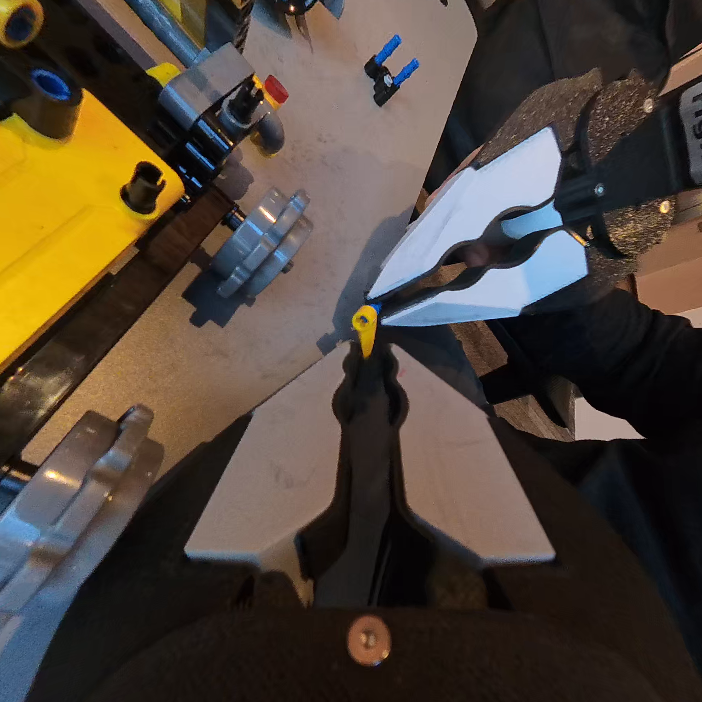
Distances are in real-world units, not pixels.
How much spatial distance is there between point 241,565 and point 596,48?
1.06 metres

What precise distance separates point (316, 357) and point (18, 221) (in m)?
0.10

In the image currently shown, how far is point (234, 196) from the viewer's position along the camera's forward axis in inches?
5.59

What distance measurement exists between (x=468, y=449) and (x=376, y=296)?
3.10 inches

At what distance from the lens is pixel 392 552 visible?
24.9 cm

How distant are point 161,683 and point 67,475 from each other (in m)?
0.03

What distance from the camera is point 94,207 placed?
7.0 cm

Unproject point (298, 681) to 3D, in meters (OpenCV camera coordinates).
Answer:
(-0.006, 0.041, 0.043)

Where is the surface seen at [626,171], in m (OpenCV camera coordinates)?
(0.121, -0.077, 0.162)

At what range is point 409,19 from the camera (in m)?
0.30

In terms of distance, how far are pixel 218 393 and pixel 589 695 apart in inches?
4.19

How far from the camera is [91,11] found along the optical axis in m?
0.13

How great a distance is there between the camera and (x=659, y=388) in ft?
1.15

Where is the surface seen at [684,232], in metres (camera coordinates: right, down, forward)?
(4.417, -1.517, 4.779)

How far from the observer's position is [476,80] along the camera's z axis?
787 mm

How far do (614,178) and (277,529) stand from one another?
0.19 m

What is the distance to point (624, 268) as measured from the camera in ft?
0.57

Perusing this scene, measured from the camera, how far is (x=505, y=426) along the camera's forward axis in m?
0.09
